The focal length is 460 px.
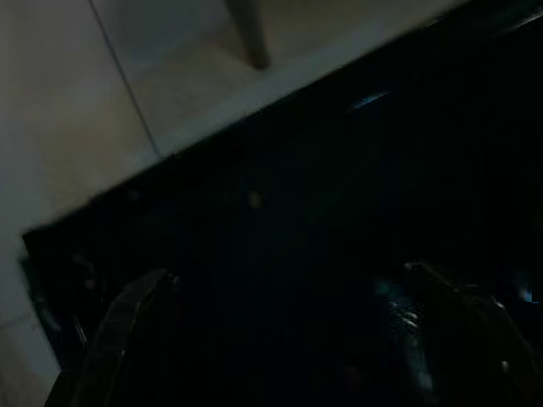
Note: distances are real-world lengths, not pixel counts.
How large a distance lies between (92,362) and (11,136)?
933 millimetres

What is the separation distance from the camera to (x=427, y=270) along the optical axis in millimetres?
110

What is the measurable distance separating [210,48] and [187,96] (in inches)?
3.46

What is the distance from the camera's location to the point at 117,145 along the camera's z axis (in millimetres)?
810

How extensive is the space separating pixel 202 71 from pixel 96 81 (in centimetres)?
20.6

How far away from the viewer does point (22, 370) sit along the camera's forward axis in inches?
34.44

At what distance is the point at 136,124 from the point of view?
2.624ft

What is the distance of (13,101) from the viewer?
2.788 feet

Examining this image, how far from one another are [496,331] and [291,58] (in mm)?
665

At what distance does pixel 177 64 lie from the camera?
2.528 feet

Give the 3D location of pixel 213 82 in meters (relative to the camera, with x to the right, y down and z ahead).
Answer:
(-0.096, -0.200, 0.754)

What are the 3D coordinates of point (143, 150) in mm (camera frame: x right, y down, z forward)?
(-225, -93, 794)

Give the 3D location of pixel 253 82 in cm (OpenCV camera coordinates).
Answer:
(-3.0, -19.3, 73.1)

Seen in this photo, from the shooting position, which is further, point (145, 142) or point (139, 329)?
point (145, 142)

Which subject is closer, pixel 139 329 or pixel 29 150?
pixel 139 329

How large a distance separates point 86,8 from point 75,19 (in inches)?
1.12

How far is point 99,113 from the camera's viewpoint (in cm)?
81.4

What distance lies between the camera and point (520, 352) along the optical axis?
79 millimetres

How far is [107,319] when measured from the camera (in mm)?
84

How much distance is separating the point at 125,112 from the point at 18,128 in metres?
0.23

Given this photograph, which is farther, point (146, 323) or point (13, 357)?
point (13, 357)
